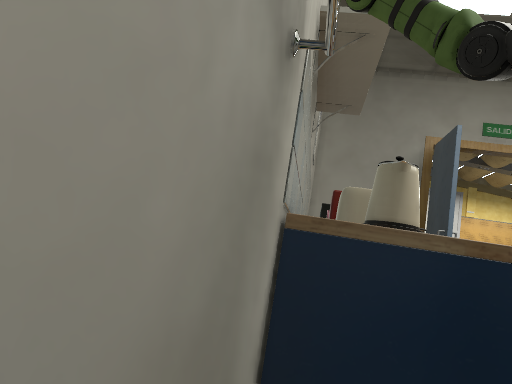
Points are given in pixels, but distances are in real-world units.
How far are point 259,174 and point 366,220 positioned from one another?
0.70 m

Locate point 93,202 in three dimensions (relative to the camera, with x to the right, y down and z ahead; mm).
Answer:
(-65, 4, 153)

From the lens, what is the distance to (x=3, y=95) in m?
0.10

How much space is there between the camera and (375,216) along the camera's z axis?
1.12 meters

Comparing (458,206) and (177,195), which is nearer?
(177,195)

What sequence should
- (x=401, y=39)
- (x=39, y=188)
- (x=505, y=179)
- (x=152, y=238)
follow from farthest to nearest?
(x=505, y=179), (x=401, y=39), (x=152, y=238), (x=39, y=188)

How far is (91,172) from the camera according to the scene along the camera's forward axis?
0.15m

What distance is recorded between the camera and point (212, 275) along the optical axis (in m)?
0.36

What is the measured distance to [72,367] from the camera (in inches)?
6.09

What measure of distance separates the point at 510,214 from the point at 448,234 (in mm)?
24134

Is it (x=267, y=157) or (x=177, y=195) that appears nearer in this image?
(x=177, y=195)

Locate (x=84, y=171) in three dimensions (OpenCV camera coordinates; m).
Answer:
(-0.064, -0.008, 0.144)

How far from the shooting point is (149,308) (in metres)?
0.22

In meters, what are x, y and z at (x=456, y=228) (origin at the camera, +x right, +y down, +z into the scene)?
(11.958, 2.177, 22.949)

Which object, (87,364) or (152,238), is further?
(152,238)

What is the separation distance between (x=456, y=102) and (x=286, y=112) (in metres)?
3.90

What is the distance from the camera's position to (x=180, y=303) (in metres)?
0.28

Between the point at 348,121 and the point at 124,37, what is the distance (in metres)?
4.17

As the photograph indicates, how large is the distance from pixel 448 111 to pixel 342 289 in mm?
3720

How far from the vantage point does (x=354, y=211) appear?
1.46 meters

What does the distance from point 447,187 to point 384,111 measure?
1.14m

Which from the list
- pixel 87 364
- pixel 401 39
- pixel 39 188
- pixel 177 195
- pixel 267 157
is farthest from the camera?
pixel 401 39

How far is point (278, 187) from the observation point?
81.7cm
